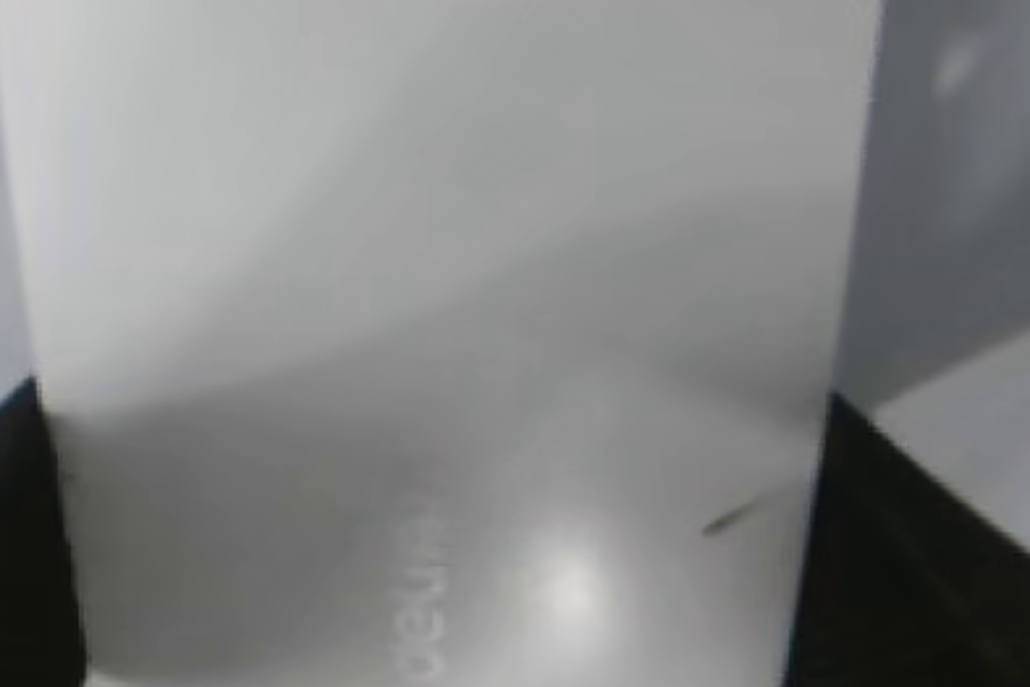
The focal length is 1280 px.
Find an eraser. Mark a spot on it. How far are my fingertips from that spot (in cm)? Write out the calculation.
Where the fingertips would meet: pixel (421, 452), depth ~ 12.1 cm
Eraser: pixel (431, 179), depth ~ 9.3 cm
Forward = object depth - fingertip depth = 9.3 - 12.1 = -2.8 cm
Right of the fingertips ~ 0.1 cm
Down from the fingertips ~ -2.6 cm
Straight-line distance = sqrt(forward**2 + right**2 + down**2) = sqrt((-2.8)**2 + 0.1**2 + (-2.6)**2) = 3.8 cm
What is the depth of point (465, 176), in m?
0.093
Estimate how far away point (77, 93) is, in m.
0.092
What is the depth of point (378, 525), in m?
0.105
